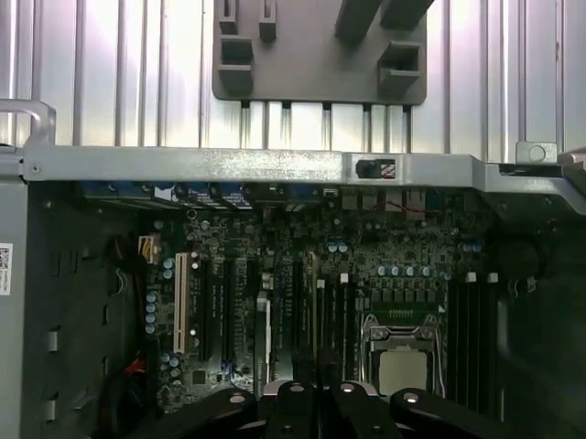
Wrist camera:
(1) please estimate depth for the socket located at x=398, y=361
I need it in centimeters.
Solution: 32.4
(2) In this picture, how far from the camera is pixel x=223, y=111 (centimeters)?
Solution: 35.0
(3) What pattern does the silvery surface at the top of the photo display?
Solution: The silvery surface displays a pattern of parallel vertical ridges or lines.
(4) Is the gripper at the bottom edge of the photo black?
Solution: Yes, the gripper at the bottom edge is black.
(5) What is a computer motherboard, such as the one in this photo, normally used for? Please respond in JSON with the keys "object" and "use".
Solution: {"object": "motherboard", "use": "connecting the components of a computer and allowing them to communicate"}
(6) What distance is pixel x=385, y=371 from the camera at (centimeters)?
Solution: 32.3
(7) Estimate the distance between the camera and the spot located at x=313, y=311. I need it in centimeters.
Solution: 32.7
